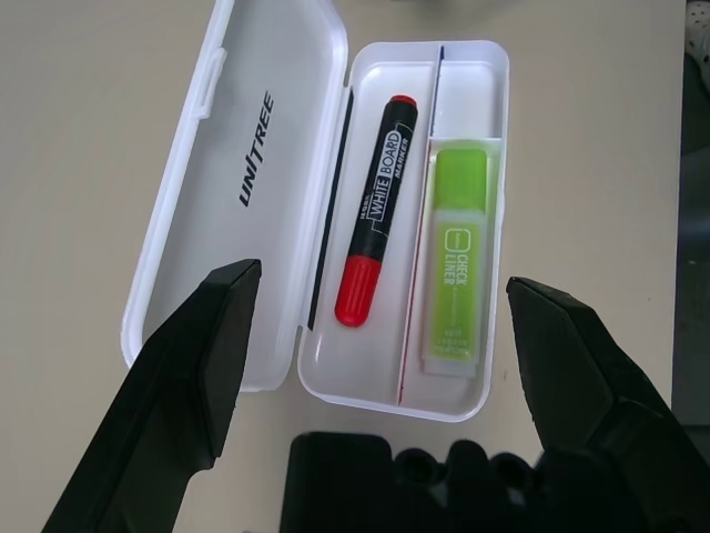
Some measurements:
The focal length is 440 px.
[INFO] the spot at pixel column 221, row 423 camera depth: 9 cm.
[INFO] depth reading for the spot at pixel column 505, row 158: 22 cm.
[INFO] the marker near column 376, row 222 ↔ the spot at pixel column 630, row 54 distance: 16 cm.
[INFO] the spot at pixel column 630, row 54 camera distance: 23 cm.
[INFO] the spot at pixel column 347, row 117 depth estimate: 25 cm.
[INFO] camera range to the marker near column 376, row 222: 22 cm.
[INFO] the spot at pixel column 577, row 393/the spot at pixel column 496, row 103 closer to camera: The spot at pixel column 577, row 393.
